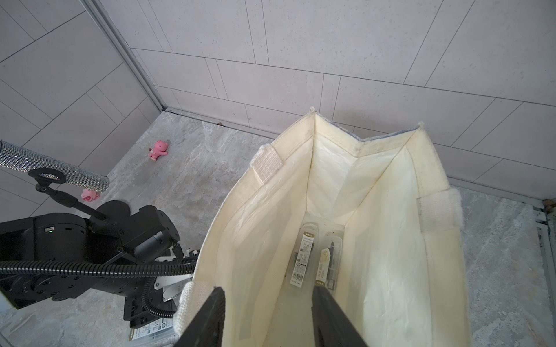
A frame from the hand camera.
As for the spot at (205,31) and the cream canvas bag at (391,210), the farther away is the spot at (205,31).
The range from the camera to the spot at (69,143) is 0.577m.
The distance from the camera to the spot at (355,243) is 0.379m.
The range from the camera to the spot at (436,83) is 0.361m.
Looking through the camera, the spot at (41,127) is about 0.518m away.
